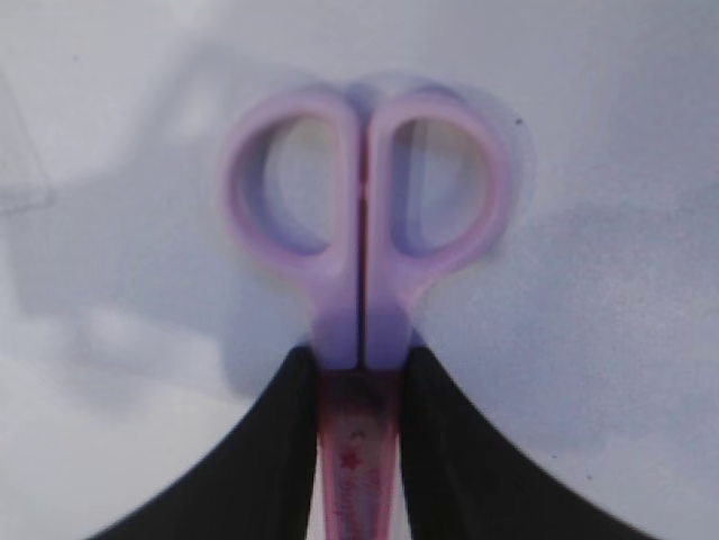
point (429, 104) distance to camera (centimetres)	9
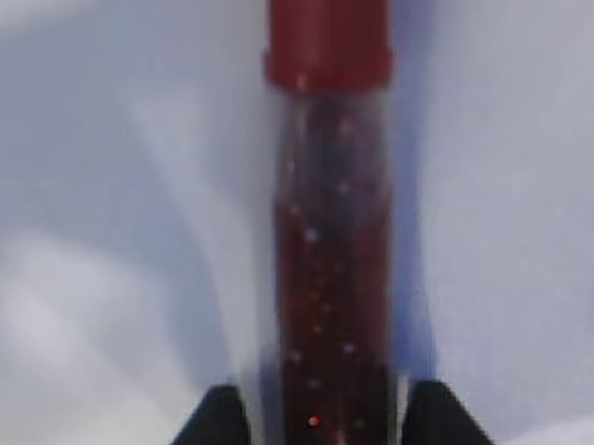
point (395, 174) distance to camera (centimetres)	11
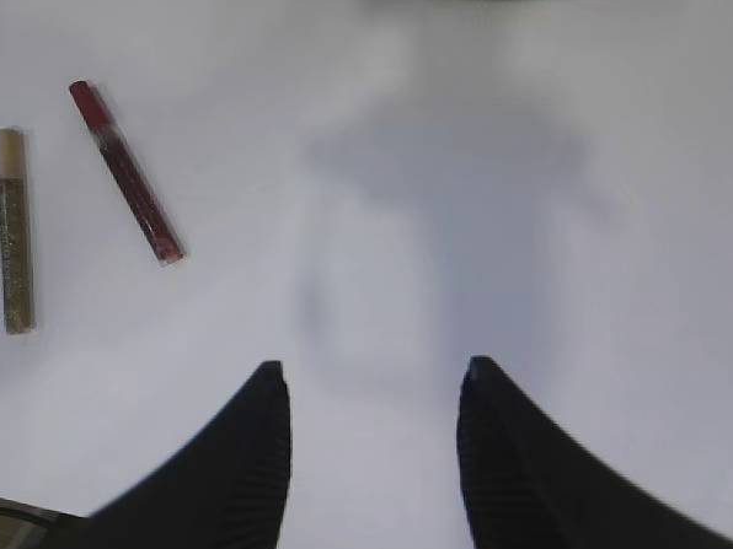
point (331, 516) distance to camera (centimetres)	38
